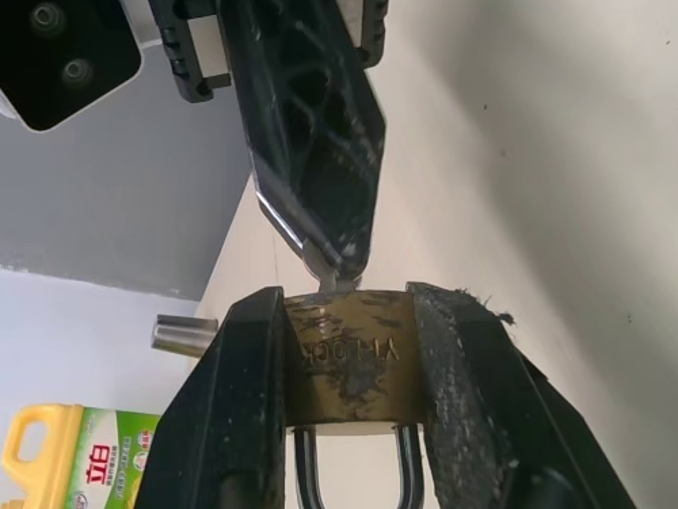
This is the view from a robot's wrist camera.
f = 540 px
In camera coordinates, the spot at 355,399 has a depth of 9 cm.
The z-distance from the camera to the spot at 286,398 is 9 cm.
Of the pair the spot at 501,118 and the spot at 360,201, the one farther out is the spot at 501,118.
